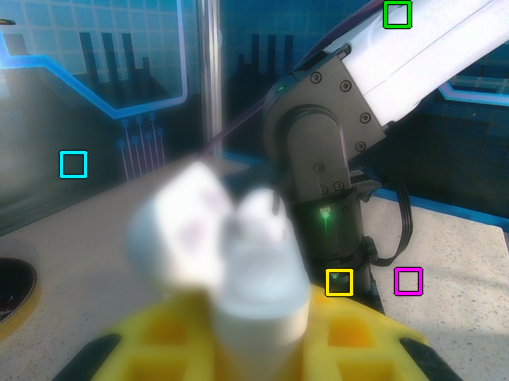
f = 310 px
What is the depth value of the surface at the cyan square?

Approximately 0.569 metres

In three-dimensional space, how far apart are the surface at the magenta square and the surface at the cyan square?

Approximately 0.590 metres

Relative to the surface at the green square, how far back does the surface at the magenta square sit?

Approximately 0.253 metres

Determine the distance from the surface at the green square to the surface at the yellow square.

Approximately 0.182 metres

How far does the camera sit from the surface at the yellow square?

Approximately 0.238 metres

